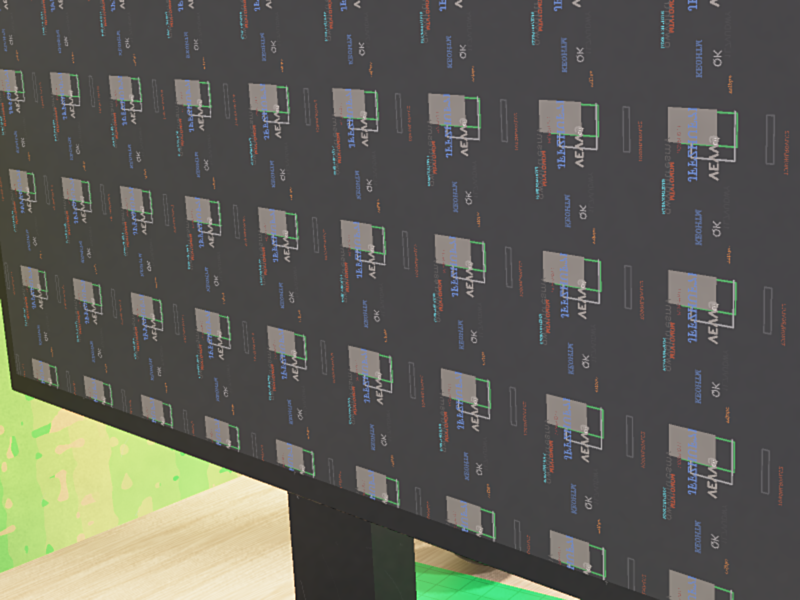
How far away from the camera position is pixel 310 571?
636 millimetres

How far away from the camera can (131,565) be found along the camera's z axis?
88.9 cm

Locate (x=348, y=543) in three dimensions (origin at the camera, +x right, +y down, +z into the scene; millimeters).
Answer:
(-22, 106, 612)

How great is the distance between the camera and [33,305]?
0.748 meters

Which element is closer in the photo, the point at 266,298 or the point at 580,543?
the point at 580,543

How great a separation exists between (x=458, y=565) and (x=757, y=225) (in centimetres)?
48.7

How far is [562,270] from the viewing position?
0.479 m

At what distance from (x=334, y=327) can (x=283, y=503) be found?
0.427 m

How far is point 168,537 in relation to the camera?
0.929 meters

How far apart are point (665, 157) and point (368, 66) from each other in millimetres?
135

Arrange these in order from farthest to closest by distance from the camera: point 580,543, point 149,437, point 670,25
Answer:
point 149,437 > point 580,543 > point 670,25

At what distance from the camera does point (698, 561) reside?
463 millimetres

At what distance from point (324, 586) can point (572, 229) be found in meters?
0.238

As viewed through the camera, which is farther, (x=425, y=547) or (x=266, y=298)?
(x=425, y=547)

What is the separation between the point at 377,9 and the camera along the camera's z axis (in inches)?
20.31

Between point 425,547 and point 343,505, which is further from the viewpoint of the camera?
point 425,547

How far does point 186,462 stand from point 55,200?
39.5 centimetres

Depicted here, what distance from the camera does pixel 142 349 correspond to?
68.0cm

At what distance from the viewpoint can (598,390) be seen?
47.8cm

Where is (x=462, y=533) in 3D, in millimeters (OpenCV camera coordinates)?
(24, 90, 543)

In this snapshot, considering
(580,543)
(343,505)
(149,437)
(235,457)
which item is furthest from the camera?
(149,437)

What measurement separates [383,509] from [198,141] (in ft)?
0.584

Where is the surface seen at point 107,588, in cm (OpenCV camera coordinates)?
(-17.8, 17.6, 85.8)
